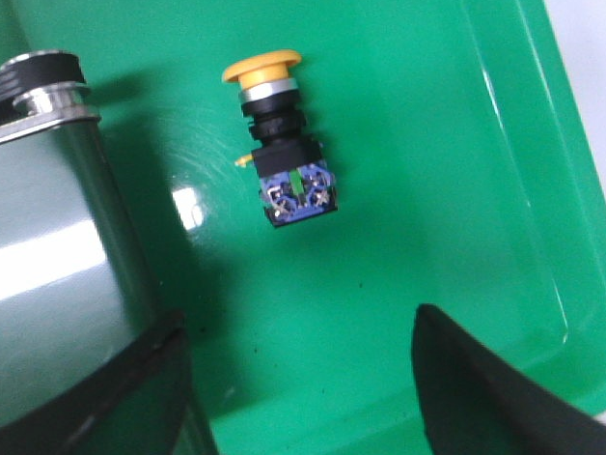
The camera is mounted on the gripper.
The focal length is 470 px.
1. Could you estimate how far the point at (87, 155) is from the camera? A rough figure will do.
18 cm.
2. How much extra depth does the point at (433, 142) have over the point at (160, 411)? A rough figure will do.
The gap is 16 cm.
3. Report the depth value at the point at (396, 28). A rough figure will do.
It's about 25 cm away.
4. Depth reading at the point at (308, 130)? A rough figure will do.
25 cm from the camera.
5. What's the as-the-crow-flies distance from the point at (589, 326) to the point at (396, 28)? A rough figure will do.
Roughly 19 cm.
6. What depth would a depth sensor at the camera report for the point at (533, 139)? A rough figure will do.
Estimated at 25 cm.
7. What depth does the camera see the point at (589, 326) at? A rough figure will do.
The point at (589, 326) sits about 26 cm away.
